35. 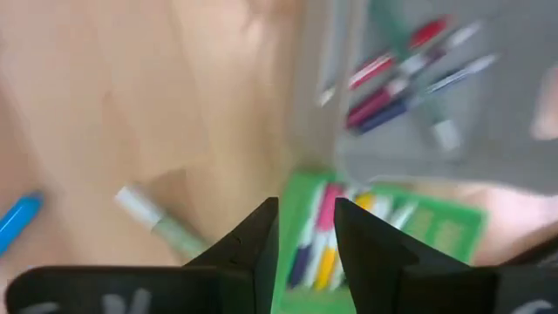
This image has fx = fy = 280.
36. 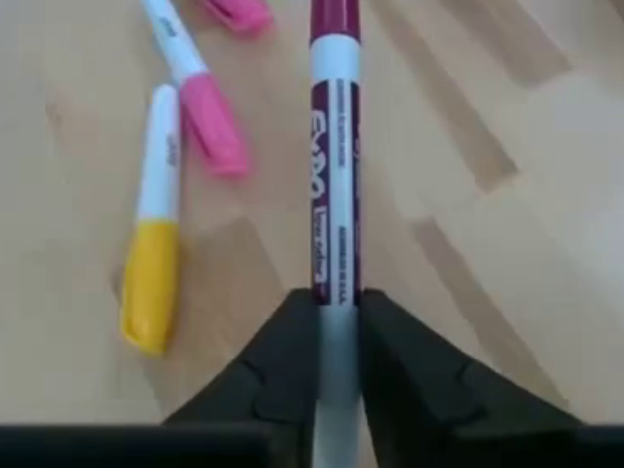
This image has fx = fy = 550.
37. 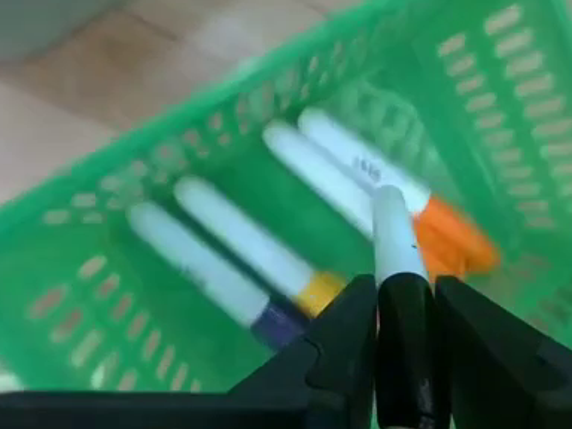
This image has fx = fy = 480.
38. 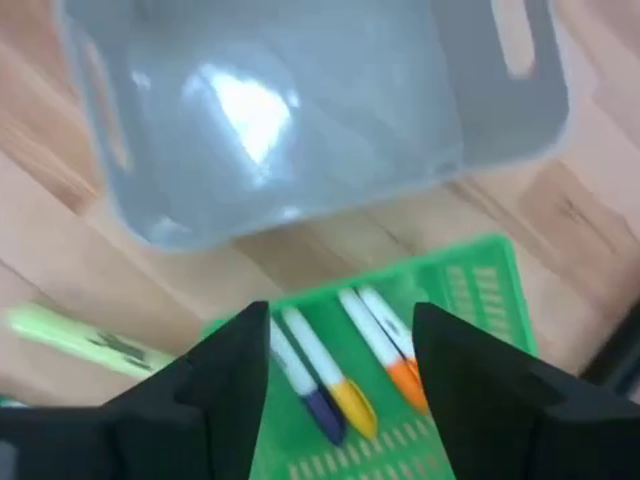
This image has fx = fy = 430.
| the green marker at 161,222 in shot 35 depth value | 7 in |
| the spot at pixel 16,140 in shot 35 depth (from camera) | 6 in |
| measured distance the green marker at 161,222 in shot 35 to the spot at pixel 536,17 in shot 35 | 13 in |
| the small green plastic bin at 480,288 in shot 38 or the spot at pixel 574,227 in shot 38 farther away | The spot at pixel 574,227 in shot 38 |
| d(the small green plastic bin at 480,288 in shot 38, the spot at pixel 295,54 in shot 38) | 6 in |
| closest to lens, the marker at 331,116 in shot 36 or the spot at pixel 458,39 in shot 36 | The marker at 331,116 in shot 36 |
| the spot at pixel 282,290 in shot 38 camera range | 10 in |
